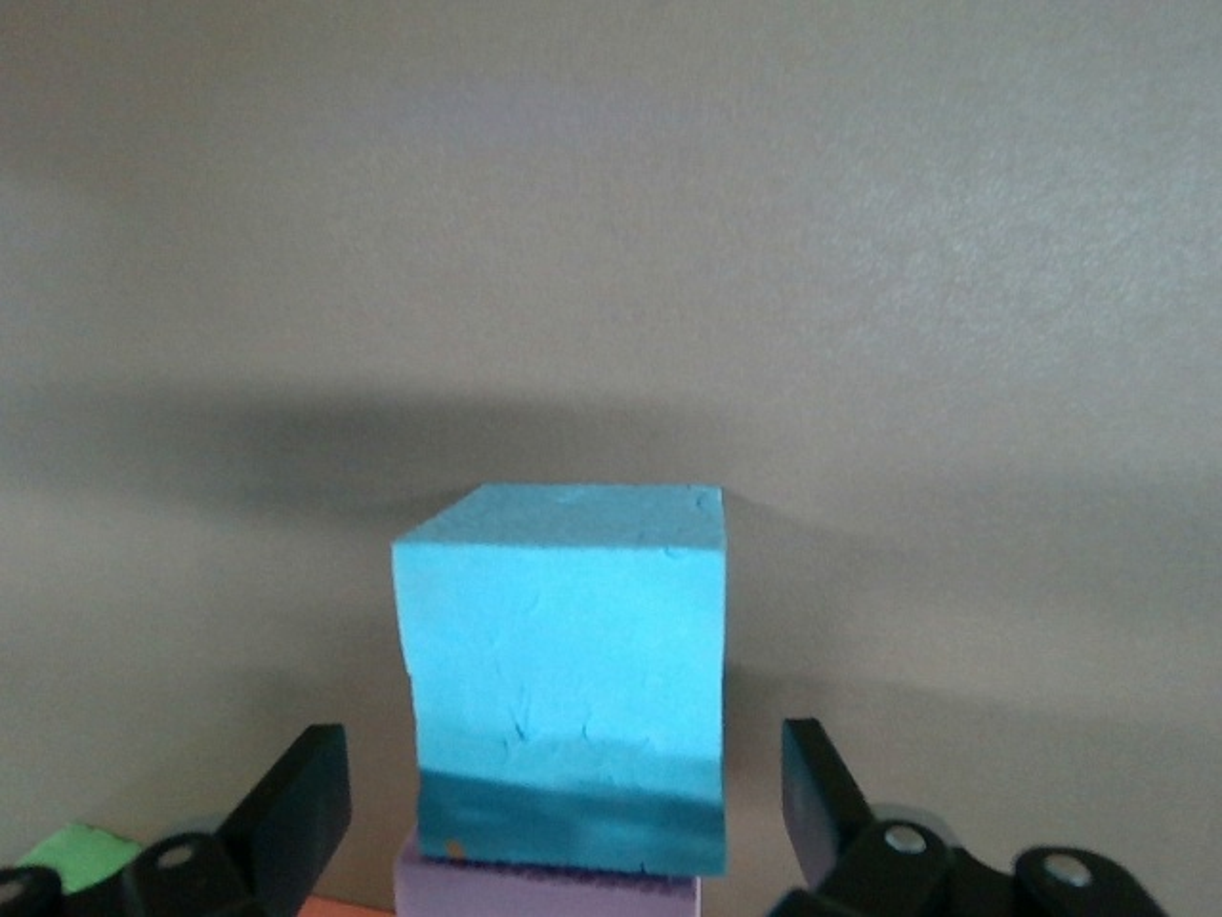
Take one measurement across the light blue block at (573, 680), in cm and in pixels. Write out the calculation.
Physical size ≈ 5.5 cm
Edge pixels: (413, 680), (720, 680)
Apparent size = 720 - 413 = 307 px
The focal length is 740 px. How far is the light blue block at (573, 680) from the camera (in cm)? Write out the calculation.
Distance = focal length * physical size / apparent size = 740 * 5.5 / 307 = 13.3 cm
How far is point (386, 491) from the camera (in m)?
0.188
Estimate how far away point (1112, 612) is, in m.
0.171
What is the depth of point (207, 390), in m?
0.191
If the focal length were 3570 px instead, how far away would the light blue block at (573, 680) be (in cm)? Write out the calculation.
Distance = focal length * physical size / apparent size = 3570 * 5.5 / 307 = 64.0 cm
